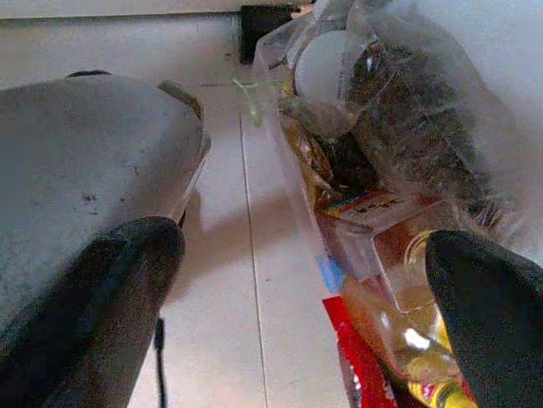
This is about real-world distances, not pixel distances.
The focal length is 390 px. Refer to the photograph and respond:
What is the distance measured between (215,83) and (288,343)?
1.187 ft

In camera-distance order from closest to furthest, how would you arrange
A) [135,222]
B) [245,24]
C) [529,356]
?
[529,356]
[135,222]
[245,24]

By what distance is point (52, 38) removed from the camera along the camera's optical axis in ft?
1.512

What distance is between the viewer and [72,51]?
466mm

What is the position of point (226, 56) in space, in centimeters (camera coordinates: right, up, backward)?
(-5.8, 18.8, -49.0)

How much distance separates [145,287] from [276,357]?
0.495 meters

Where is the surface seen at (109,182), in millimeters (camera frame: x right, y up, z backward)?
(-43, 6, -103)

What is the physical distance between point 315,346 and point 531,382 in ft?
1.643

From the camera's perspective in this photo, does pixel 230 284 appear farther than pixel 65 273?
Yes

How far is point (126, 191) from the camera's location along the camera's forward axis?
0.106m

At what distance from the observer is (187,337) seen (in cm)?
51.8

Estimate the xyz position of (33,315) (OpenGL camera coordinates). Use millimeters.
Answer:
(-38, -18, -61)

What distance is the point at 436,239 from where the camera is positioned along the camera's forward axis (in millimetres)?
98

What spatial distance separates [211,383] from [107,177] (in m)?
0.494

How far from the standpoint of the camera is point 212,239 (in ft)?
1.689

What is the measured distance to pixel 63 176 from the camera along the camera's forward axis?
0.094 metres

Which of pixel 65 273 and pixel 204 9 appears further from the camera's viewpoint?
pixel 204 9

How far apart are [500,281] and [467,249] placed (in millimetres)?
13

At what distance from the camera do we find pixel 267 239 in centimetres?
52.2

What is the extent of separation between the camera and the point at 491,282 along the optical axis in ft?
0.253

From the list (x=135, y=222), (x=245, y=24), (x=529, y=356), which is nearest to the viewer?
(x=529, y=356)

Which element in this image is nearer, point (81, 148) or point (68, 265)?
point (68, 265)

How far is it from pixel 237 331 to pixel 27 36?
450mm
